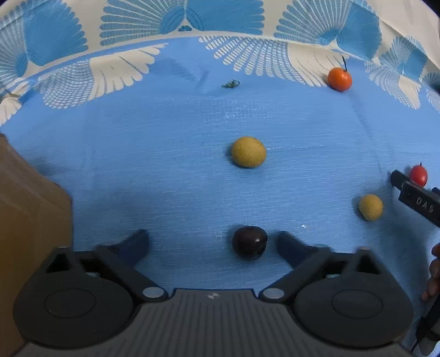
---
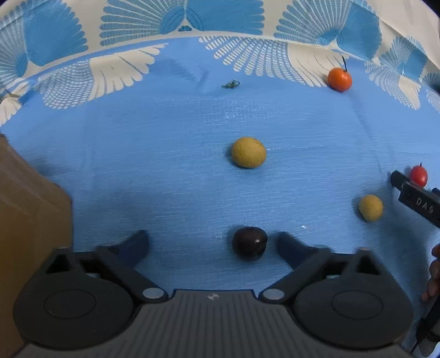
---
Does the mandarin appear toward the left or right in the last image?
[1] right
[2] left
1
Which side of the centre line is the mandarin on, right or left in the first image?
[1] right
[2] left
1
